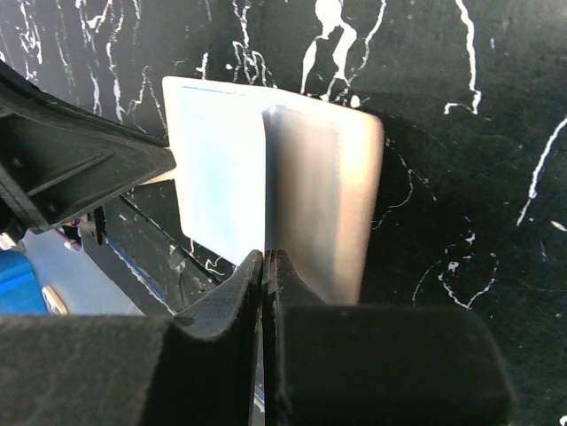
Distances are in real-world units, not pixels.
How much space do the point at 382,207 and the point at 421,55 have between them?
0.06 metres

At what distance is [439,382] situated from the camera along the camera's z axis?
30 millimetres

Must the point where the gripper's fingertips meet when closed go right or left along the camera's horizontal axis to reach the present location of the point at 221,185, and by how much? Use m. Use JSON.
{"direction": "left", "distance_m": 0.026}

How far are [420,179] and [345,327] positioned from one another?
0.11 m

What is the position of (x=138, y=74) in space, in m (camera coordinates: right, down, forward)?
(-0.094, -0.091, 0.223)

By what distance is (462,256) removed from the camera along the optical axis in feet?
0.42

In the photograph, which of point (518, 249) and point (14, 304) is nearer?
point (518, 249)

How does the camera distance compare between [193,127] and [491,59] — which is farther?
[193,127]

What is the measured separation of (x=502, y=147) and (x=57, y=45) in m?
0.33

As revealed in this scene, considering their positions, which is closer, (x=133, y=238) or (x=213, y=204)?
(x=213, y=204)

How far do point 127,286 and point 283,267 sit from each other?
0.981 ft

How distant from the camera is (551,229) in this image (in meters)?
0.11

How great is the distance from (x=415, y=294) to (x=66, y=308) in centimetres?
63.2

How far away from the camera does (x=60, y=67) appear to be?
0.967ft

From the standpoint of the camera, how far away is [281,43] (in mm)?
148

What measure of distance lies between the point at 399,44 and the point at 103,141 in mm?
161

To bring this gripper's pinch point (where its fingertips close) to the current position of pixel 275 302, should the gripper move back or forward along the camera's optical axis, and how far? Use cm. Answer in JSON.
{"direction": "back", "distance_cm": 6.4}

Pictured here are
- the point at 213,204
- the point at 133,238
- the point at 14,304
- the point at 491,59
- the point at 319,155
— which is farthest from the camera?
the point at 14,304

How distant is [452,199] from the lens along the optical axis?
123mm

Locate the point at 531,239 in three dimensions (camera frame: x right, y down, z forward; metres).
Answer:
(0.080, 0.007, 0.111)

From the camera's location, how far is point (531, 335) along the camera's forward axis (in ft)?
0.40

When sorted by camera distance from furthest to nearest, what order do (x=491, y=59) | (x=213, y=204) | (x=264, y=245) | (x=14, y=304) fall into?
(x=14, y=304)
(x=213, y=204)
(x=264, y=245)
(x=491, y=59)

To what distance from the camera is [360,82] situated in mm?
131

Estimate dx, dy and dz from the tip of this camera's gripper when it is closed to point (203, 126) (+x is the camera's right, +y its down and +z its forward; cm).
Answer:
(-3.4, -6.4, 3.4)

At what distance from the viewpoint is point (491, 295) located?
125 mm

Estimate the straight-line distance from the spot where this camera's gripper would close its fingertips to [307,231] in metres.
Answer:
0.02

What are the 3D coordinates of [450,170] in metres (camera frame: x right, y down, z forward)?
(0.058, -0.016, 0.121)
